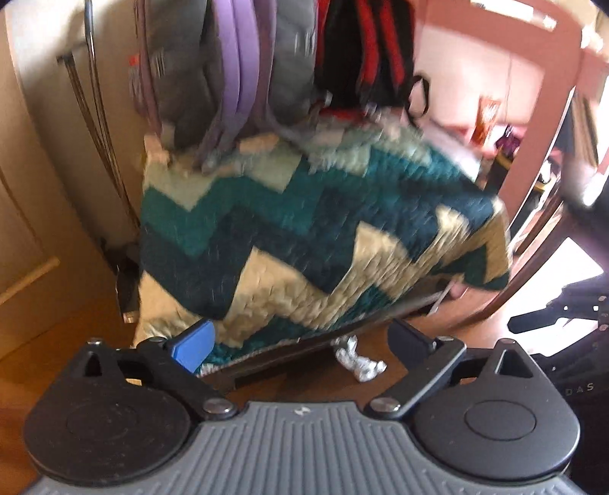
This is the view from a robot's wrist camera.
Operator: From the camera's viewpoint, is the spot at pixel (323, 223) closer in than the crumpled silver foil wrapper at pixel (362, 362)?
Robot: yep
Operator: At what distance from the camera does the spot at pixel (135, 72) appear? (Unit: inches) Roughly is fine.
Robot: 14 in
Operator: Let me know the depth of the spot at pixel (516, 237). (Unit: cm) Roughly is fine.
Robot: 82 cm
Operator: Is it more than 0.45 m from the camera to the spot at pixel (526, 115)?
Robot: yep
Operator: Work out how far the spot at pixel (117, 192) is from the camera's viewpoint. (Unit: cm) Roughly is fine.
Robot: 58 cm
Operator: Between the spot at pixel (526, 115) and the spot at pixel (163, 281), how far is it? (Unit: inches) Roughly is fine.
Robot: 67 in
